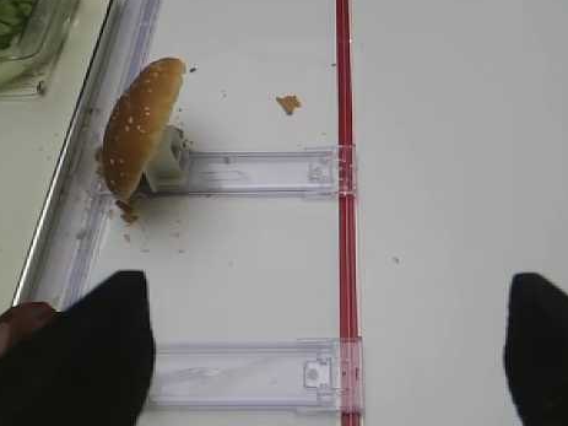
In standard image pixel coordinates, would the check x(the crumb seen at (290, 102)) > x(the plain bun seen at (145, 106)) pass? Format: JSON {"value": "yes"}
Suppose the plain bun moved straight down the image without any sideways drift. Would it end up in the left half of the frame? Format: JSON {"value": "yes"}
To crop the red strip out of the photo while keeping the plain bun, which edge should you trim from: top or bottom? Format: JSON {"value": "bottom"}
